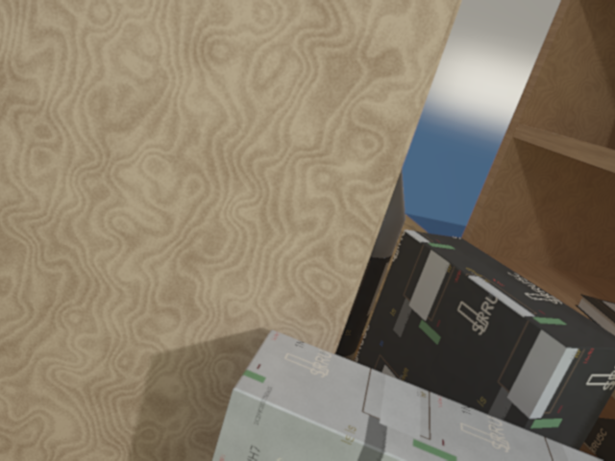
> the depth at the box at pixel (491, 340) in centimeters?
Roughly 31.9 centimeters.
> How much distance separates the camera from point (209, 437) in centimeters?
Point (209, 437) sits about 31.9 centimeters away.
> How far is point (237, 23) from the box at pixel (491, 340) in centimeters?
Approximately 23.0 centimeters.
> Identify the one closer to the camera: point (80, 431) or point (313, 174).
Should be point (313, 174).
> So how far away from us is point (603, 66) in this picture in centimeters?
It's 53.3 centimeters away.
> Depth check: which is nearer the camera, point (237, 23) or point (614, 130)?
Point (237, 23) is closer to the camera.
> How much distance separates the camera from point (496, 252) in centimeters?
About 59.0 centimeters from the camera.
